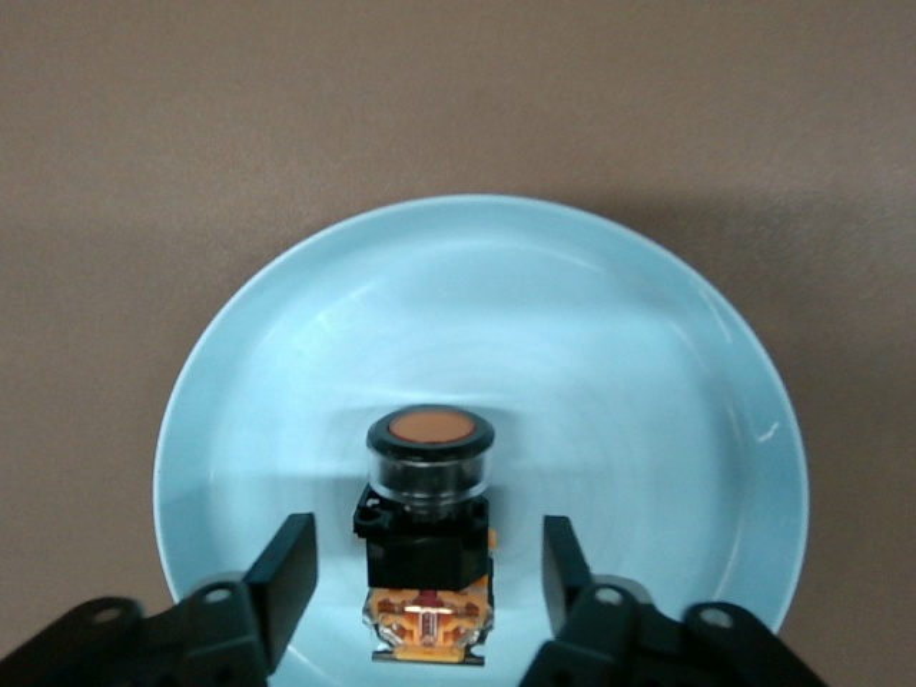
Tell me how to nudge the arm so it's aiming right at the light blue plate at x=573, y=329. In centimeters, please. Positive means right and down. 4.1, -6.8
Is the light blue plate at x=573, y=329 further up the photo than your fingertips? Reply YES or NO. YES
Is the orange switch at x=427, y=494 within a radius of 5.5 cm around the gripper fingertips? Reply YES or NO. YES
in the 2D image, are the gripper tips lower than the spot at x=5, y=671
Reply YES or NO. NO
